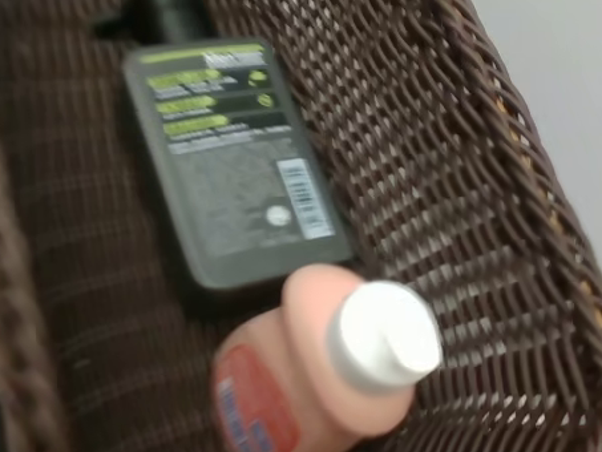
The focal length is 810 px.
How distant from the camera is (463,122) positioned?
0.963 ft

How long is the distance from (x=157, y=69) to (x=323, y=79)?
7.7 cm

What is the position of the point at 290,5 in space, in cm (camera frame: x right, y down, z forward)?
(-0.5, -9.8, 36.0)

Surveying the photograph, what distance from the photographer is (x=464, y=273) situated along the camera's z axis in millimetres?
298

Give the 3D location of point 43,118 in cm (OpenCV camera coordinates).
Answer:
(-10.0, -4.2, 31.5)

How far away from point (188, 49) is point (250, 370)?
12.8 cm

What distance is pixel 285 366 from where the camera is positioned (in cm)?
24.9

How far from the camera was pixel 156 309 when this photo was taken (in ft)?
0.999

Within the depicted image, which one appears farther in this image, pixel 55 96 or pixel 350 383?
pixel 55 96

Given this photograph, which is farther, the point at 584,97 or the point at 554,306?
the point at 584,97

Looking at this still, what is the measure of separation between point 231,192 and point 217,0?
11.6 cm

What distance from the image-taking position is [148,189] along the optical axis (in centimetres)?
30.3

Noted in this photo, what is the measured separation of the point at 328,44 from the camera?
0.345 meters

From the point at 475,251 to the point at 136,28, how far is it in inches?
6.66

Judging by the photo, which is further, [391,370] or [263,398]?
[263,398]

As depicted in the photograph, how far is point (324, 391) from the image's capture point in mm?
233

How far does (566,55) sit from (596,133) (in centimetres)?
3.4

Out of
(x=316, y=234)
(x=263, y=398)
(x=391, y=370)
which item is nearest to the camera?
(x=391, y=370)

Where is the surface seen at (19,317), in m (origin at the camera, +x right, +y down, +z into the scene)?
(-0.067, 0.022, 0.193)

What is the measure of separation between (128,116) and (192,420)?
0.116 meters

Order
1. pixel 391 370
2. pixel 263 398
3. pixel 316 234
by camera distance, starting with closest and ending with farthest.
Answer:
pixel 391 370
pixel 263 398
pixel 316 234

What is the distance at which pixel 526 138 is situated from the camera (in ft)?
0.928

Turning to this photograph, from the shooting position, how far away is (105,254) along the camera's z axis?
0.305 m
